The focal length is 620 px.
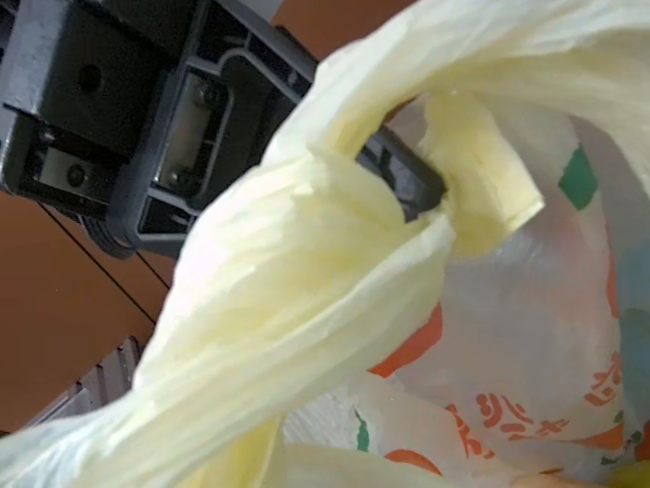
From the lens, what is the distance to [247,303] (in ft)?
0.325

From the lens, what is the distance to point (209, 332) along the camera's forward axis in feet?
0.318

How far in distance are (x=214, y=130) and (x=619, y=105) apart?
0.101 metres

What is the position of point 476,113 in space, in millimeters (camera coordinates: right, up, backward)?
(32, 24, -136)

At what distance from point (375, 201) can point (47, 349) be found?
0.647m

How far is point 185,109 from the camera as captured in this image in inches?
6.70

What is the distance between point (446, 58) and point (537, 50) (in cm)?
1.7

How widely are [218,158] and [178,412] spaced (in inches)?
3.74

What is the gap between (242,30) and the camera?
0.170 m

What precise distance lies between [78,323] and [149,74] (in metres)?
0.560

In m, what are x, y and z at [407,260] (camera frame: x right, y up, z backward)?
(0.014, -0.003, -0.106)

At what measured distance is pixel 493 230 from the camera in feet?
0.423

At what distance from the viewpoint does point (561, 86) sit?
131 mm

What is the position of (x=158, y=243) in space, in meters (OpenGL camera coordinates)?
(-0.045, -0.001, -0.171)

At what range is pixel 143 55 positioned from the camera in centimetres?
17.0

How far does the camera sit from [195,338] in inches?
3.79

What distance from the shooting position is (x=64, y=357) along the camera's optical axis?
26.78 inches

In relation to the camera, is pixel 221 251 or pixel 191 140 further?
pixel 191 140
